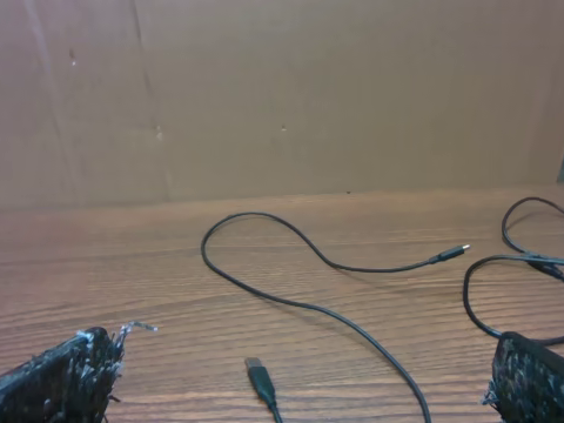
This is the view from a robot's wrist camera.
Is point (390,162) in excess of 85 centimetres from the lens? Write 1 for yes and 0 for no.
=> 0
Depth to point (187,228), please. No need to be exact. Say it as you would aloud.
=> fifty-six centimetres
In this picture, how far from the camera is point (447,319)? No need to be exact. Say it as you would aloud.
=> thirty-six centimetres
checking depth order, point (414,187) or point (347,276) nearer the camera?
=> point (347,276)
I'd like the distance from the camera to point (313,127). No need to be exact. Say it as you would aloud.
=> sixty centimetres
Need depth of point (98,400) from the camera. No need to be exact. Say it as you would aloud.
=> nine centimetres
